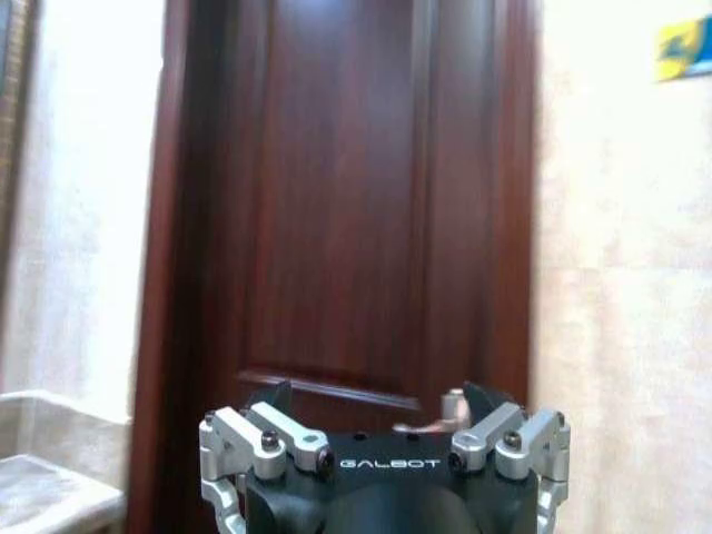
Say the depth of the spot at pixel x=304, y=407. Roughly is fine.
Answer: roughly 79 centimeters
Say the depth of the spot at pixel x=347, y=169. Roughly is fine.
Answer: roughly 79 centimeters
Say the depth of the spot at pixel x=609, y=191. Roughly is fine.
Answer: roughly 52 centimeters
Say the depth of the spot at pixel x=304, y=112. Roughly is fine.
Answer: roughly 85 centimeters
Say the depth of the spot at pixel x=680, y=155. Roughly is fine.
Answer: roughly 49 centimeters
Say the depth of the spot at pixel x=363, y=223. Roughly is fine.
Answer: roughly 77 centimeters
